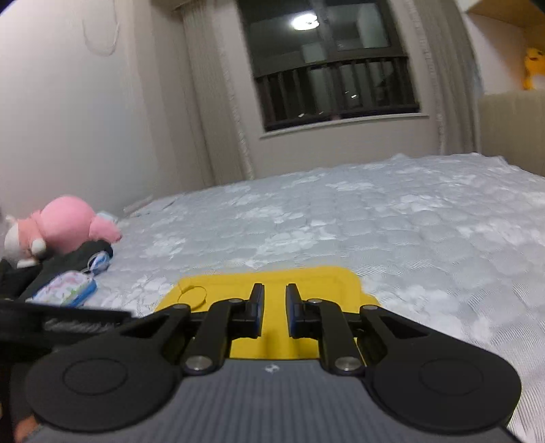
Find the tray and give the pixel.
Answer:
(307,278)

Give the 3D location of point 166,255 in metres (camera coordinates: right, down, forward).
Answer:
(-0.244, 0.060, 0.551)

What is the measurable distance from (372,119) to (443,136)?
1.983ft

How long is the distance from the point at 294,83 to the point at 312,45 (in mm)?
408

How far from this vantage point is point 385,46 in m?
1.577

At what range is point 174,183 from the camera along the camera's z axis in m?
1.723

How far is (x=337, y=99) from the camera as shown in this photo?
1891mm

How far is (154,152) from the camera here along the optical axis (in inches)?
59.75

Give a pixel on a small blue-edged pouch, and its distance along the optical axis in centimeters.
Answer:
[65, 290], 36.9 centimeters

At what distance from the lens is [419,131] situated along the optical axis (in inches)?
67.21

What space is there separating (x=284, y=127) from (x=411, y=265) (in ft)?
6.355

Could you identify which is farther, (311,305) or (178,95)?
(178,95)

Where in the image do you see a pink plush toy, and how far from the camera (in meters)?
(65, 227), 0.631 meters

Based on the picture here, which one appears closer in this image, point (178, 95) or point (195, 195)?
point (195, 195)

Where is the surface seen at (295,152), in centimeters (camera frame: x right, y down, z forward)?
(19.2, -63.8, 203.2)

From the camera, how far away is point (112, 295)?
40.5 cm

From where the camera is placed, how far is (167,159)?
1.648 m

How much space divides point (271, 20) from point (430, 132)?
1.690 meters

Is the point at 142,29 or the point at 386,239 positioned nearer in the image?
the point at 386,239

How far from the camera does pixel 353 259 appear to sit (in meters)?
0.373
